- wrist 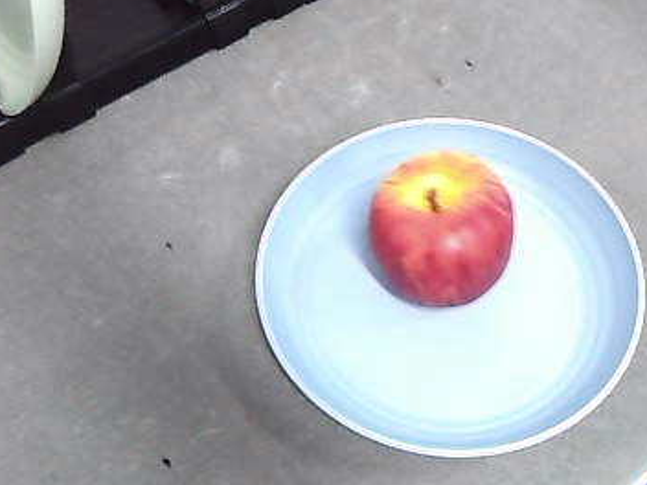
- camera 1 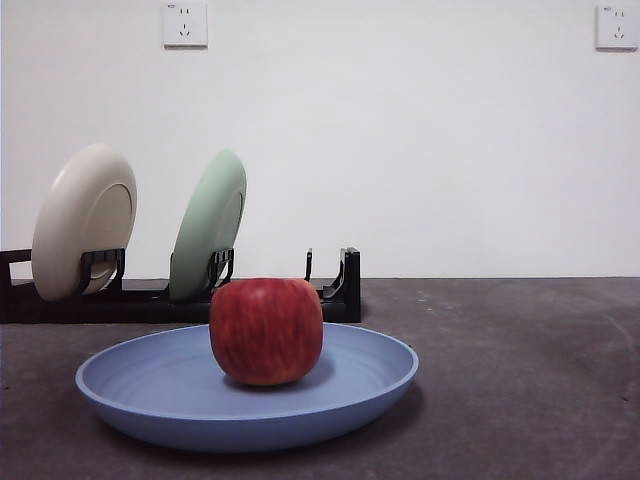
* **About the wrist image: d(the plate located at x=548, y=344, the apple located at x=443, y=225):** 8.4 cm
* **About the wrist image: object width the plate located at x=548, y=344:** 19.8 cm
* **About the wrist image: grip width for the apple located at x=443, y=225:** 7.3 cm
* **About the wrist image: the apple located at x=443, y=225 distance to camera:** 41.1 cm
